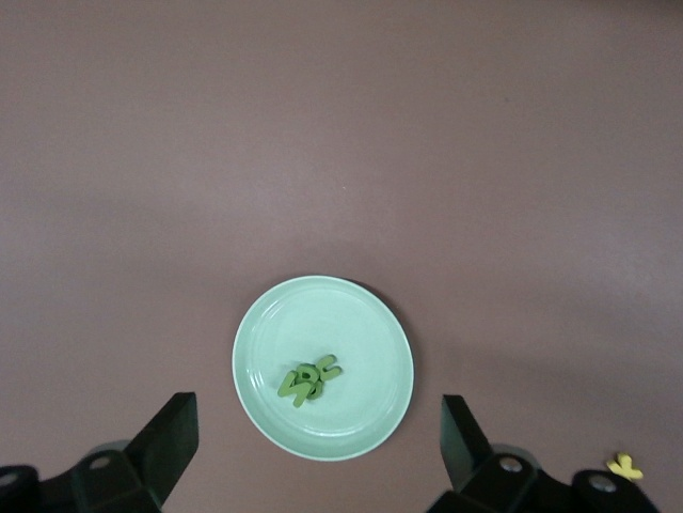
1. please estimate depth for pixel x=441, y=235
Approximately 43.4 cm.
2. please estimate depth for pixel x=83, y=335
Approximately 52.6 cm.
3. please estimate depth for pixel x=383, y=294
Approximately 44.9 cm.
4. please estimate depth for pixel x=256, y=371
Approximately 47.3 cm.
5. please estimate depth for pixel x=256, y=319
Approximately 46.1 cm.
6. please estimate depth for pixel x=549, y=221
Approximately 41.3 cm.
